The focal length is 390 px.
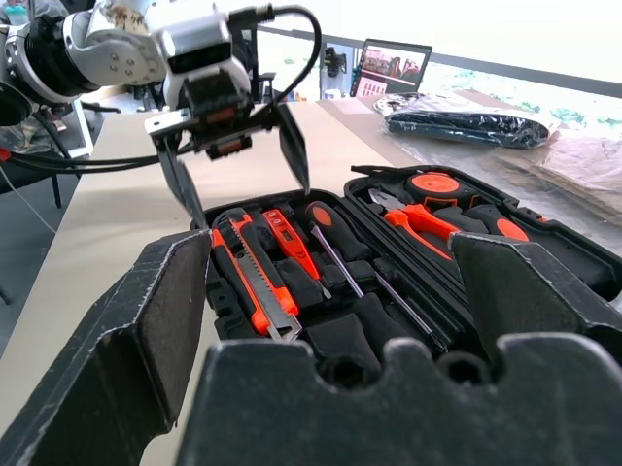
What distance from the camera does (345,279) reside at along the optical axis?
0.273 m

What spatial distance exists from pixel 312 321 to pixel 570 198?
33.5 cm

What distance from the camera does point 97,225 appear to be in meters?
0.376

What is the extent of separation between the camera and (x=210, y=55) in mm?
235

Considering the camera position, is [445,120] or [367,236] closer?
[367,236]

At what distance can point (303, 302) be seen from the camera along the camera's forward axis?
261 mm

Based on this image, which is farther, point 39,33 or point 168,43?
point 39,33

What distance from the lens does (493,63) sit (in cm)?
106.4

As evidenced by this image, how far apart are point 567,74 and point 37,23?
41.34 inches

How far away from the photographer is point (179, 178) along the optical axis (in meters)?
0.264

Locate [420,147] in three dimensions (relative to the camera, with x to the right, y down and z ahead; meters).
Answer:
(0.166, -0.122, 0.571)

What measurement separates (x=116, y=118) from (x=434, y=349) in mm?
658

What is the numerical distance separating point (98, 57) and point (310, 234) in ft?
0.721

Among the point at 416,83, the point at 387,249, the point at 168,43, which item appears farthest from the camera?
the point at 416,83

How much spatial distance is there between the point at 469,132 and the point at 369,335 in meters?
0.429

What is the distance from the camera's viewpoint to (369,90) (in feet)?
3.989

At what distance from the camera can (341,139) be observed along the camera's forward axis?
0.602 metres

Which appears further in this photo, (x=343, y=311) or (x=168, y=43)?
(x=343, y=311)

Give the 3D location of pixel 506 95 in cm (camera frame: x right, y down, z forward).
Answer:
(54.7, -36.8, 105.9)

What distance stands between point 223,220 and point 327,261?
10.2cm

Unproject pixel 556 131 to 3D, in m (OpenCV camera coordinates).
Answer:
(0.364, -0.143, 0.563)

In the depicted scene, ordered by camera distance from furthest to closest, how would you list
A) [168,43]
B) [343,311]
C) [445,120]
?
[445,120]
[343,311]
[168,43]

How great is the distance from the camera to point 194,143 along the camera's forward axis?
0.279 meters
